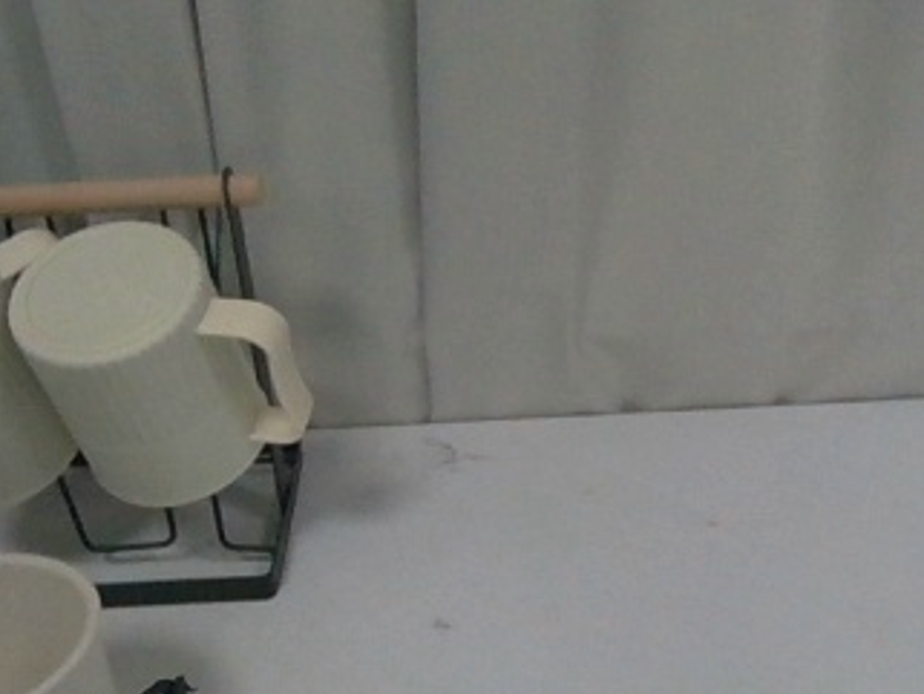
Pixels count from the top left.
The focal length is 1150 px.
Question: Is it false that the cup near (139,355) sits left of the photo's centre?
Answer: No

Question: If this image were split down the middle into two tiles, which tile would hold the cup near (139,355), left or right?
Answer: Left

